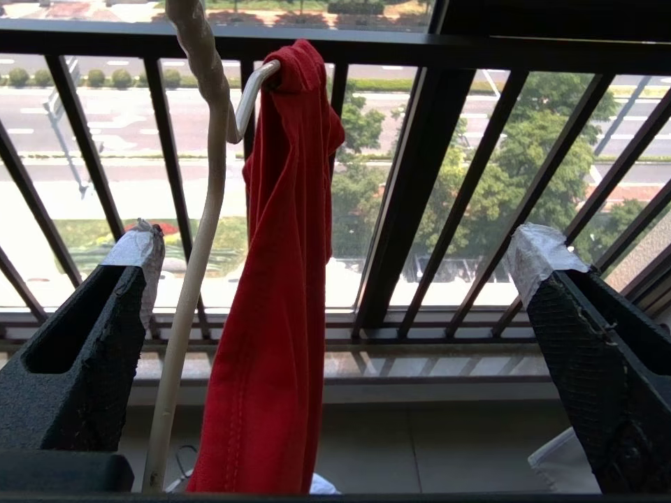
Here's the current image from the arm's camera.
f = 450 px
Tell me the distance from the camera to the point at (482,455). In m, please. 1.31 m
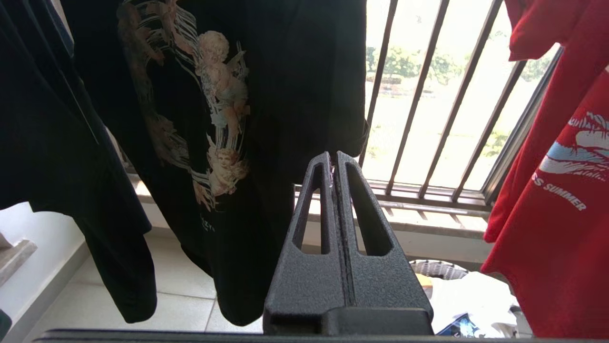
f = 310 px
Tell me the distance from the camera to the point at (444,292). In m, please. 0.91 m
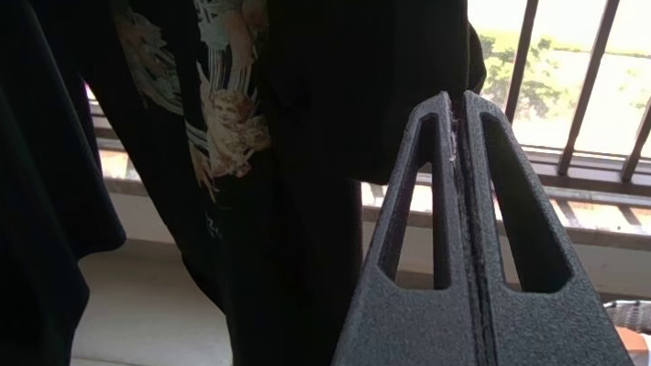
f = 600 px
Tell me the distance from the camera to the point at (614,155). In m, please. 1.22 m
